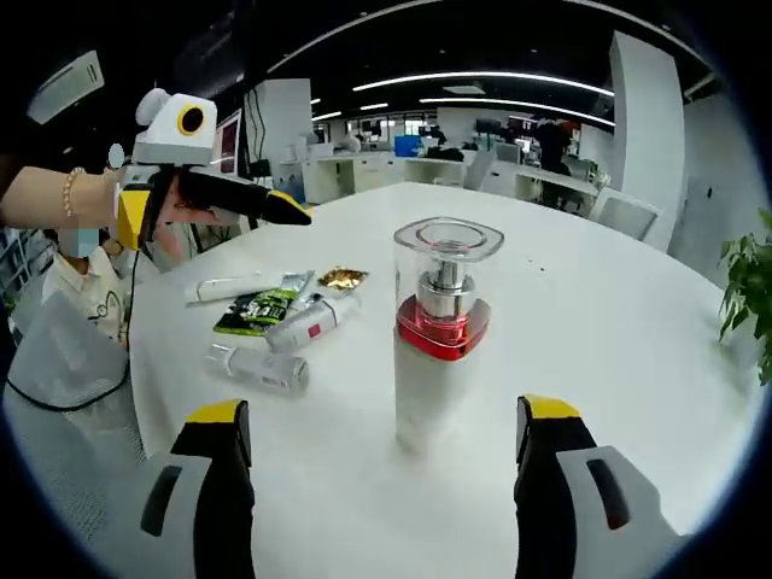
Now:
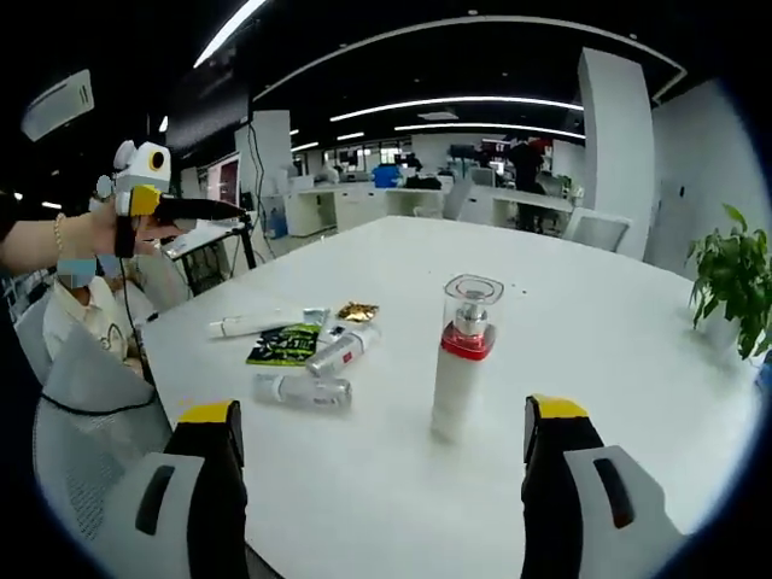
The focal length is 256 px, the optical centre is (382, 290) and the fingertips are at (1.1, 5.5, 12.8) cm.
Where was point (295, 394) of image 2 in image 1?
[245, 370]
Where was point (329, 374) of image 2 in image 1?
[289, 349]
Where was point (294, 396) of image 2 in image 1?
[244, 371]
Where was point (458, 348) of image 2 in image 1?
[424, 339]
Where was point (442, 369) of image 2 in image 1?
[400, 365]
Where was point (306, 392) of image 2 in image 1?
[256, 369]
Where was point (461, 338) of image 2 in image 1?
[428, 322]
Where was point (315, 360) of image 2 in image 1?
[275, 331]
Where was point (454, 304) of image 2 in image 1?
[416, 263]
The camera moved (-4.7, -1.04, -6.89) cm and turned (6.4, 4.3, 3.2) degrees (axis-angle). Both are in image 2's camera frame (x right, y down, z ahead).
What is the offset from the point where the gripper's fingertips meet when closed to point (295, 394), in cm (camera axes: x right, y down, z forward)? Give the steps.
Same point in image 1: (245, 370)
Lens distortion: too large to triangulate
Depth by eye ≈ 26.8 cm
Right of the camera ≈ -10.1 cm
Down from the camera ≈ 12.2 cm
Offset = (right, down, depth) − fingertips = (-10.1, 12.2, 26.8) − (1.1, 5.5, 12.8) = (-11.2, 6.7, 14.0) cm
Would closing now pinch that exact spot? no
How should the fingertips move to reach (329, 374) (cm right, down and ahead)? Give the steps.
Same point in image 1: (289, 349)
Lens distortion: small
With the camera's turn undone = (289, 349) rotated by (-6.4, -4.3, -3.2) degrees = (267, 389)
Parallax in x = 267 − 329 = -62 px
Pixels from centre = 267 − 382 = -115 px
Depth = (focal length × move right − pixels from centre × move ahead) / parallax = (256 × (-4.7) − (-115) × (-6.89)) / (-62) = (-1203.2 − 792.35) / (-62) = -1995.55 / (-62) = 32.2 cm
Right of the camera ≈ -6.9 cm
Down from the camera ≈ 11.2 cm
Offset = (right, down, depth) − fingertips = (-6.9, 11.2, 32.2) − (1.1, 5.5, 12.8) = (-8.0, 5.7, 19.4) cm
Would closing now pinch that exact spot? no
